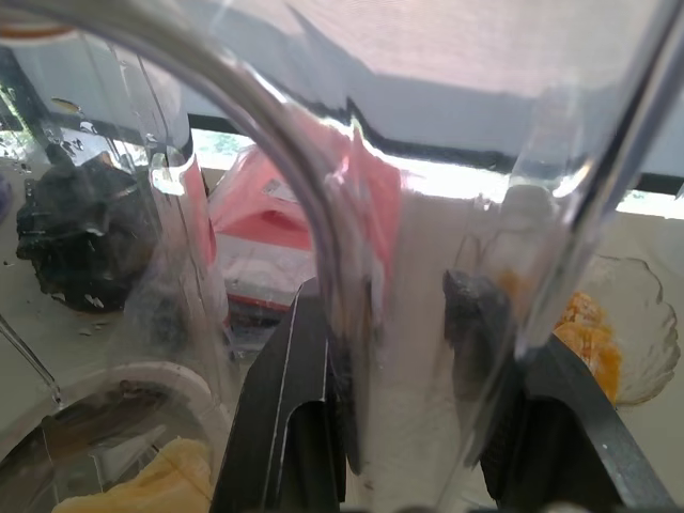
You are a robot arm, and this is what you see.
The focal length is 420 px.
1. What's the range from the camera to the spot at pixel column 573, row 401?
5.9 cm.
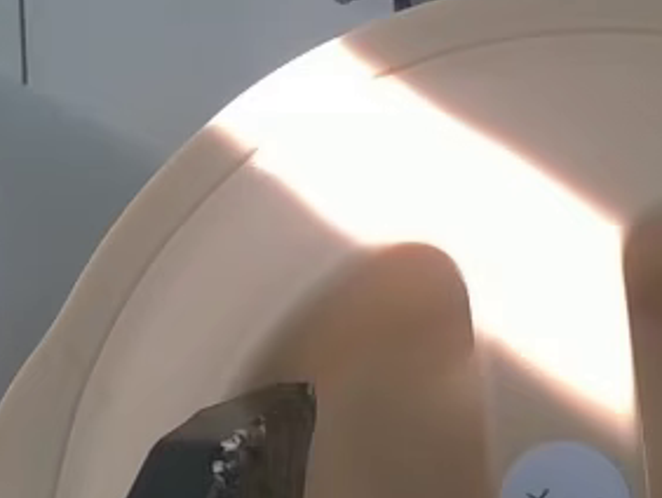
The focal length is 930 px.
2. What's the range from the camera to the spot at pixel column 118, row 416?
10.9 cm.
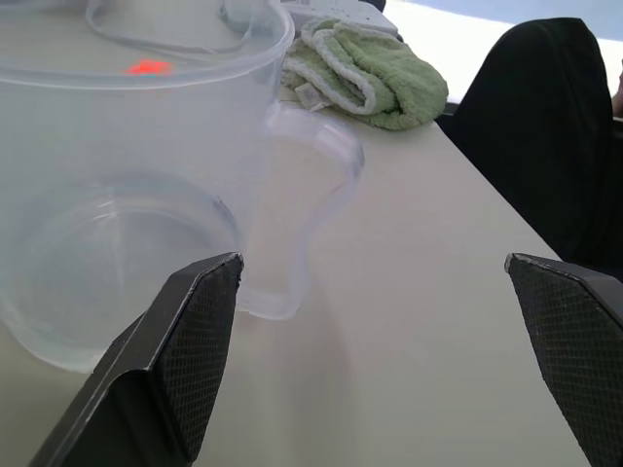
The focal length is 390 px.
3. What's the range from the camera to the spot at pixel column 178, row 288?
7.0 cm.
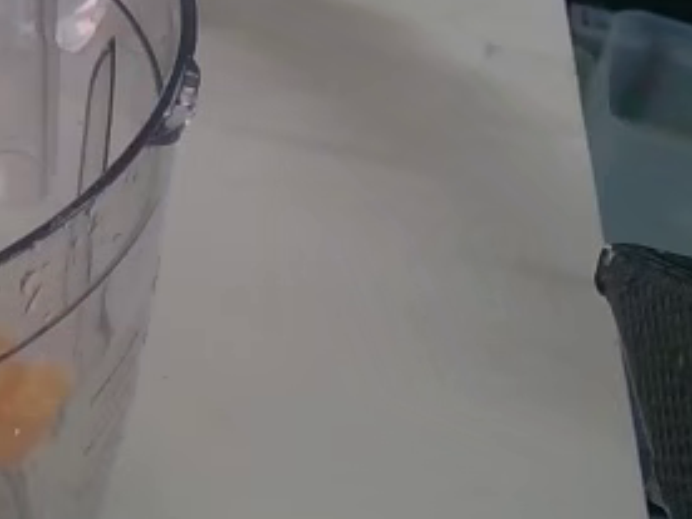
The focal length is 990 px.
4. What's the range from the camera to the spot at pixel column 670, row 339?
9.6 cm.
